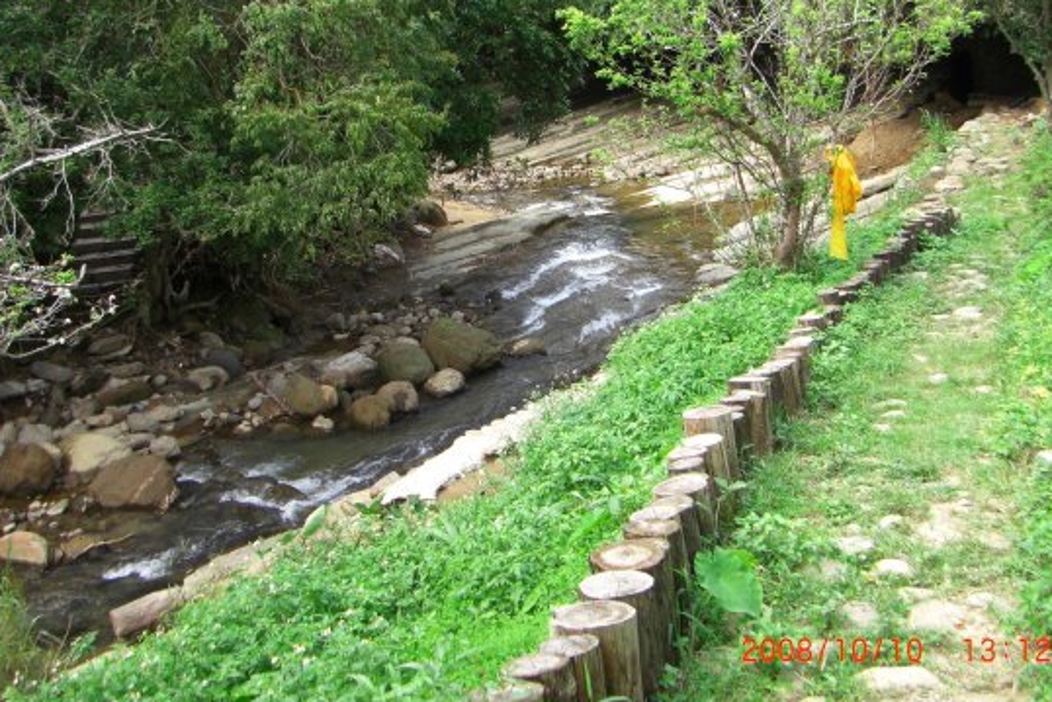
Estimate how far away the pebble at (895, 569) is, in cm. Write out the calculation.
Opposite edges: (872, 570), (913, 570)
Physical size ≈ 18.0 cm
Apparent size = 913 - 872 = 41 px
Focal length ≈ 980 px
Distance = focal length × physical size / apparent size = 980 × 18.0 / 41 = 430.2 cm
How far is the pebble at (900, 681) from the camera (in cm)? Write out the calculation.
Opposite edges: (860, 681), (939, 679)
Physical size ≈ 28.3 cm
Apparent size = √((939 - 860)² + (681 - 679)²) = 79 px
Distance = focal length × physical size / apparent size = 980 × 28.3 / 79 = 351.1 cm
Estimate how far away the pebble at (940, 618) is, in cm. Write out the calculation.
Opposite edges: (908, 614), (965, 618)
Physical size ≈ 22.7 cm
Apparent size = √((965 - 908)² + (618 - 614)²) = 57 px
Distance = focal length × physical size / apparent size = 980 × 22.7 / 57 = 390.3 cm
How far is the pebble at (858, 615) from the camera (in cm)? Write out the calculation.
Opposite edges: (842, 615), (879, 615)
Physical size ≈ 15.1 cm
Apparent size = 879 - 842 = 37 px
Distance = focal length × physical size / apparent size = 980 × 15.1 / 37 = 399.9 cm
